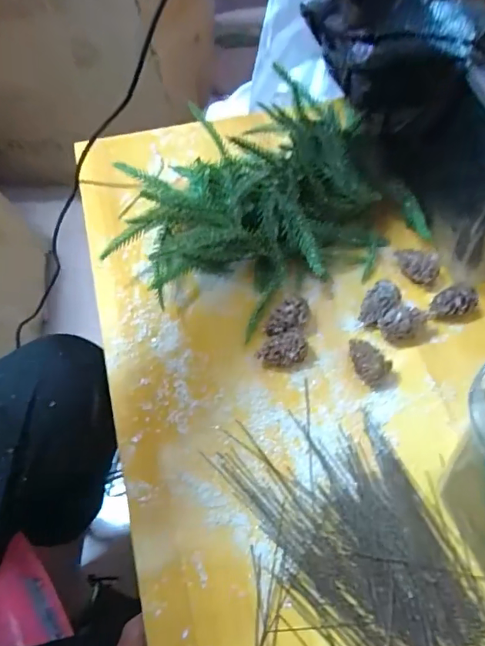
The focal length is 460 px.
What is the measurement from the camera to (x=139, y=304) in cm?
36.2

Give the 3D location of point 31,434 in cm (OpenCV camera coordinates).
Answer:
(-18.6, 10.4, 43.6)

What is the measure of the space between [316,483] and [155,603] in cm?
11.6

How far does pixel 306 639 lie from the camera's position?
0.790 ft

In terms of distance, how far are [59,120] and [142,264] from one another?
79.5 cm

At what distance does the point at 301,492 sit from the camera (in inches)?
11.07

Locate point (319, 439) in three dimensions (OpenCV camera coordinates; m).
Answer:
(0.052, 0.079, 0.297)

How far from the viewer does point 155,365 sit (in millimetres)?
335

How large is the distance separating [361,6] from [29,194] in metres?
0.99

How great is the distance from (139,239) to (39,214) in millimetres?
893

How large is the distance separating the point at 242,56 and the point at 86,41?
645mm

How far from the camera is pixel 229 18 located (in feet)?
4.60

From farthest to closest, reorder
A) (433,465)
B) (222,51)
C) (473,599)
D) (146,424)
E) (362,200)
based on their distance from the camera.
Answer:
(222,51), (362,200), (146,424), (433,465), (473,599)

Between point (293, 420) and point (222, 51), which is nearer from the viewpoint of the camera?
point (293, 420)

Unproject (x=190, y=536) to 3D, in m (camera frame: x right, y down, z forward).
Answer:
(-0.030, 0.131, 0.274)

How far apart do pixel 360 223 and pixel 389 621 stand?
27.5 centimetres

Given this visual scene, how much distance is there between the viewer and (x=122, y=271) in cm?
37.8

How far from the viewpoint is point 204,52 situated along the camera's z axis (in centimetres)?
104.5

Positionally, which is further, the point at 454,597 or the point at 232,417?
the point at 232,417

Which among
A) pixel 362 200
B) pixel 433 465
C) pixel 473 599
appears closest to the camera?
pixel 473 599

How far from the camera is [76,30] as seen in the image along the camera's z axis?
0.88m

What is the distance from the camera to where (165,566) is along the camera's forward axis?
0.27 meters
